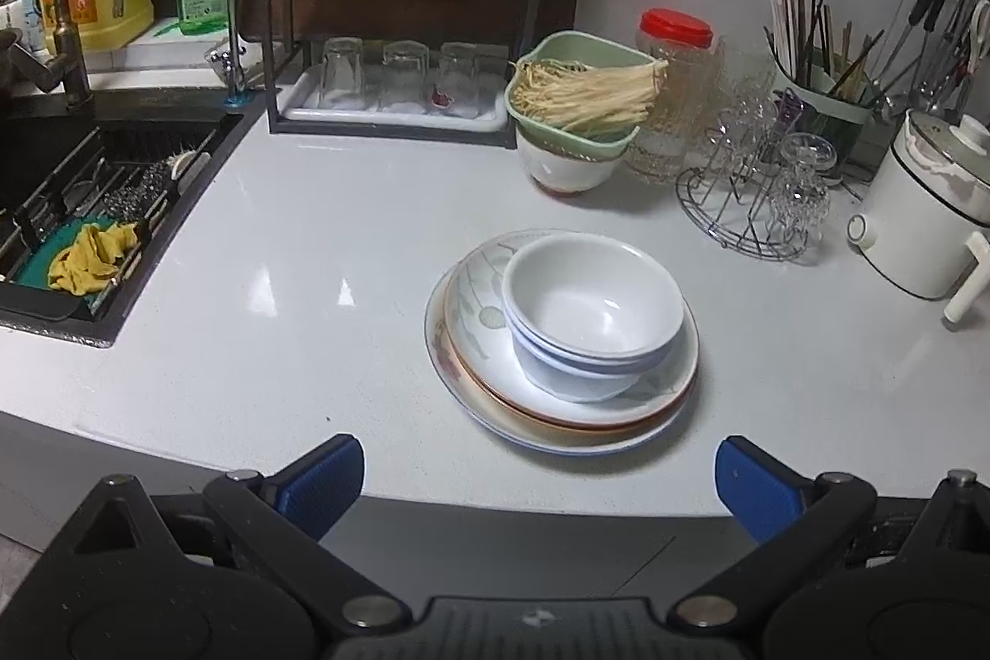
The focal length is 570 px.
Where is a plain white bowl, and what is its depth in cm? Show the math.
Pixel: (577, 385)
Opposite edges: (517, 358), (620, 393)
Size in pixels = sqrt((620 - 517)**2 + (393 - 358)**2) = 109 px
Actual size ~ 7.1 cm
Depth = focal length * actual size / size in pixels = 570 * 7.1 / 109 = 37.1 cm
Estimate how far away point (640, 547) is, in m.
0.384
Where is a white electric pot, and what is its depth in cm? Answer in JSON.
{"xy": [937, 193], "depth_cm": 51.3}
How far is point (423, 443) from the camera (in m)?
0.366
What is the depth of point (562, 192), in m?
0.592
